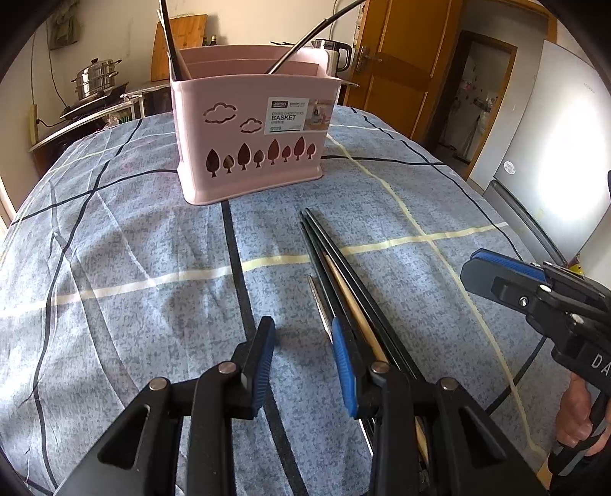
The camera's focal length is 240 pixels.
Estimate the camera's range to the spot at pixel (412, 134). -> 148.5 cm
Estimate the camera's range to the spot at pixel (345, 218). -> 19.8 cm
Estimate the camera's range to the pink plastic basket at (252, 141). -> 17.5 cm
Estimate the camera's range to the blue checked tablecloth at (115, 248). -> 14.0 cm
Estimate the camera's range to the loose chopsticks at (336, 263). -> 16.2 cm
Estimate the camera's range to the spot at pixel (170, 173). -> 21.5 cm
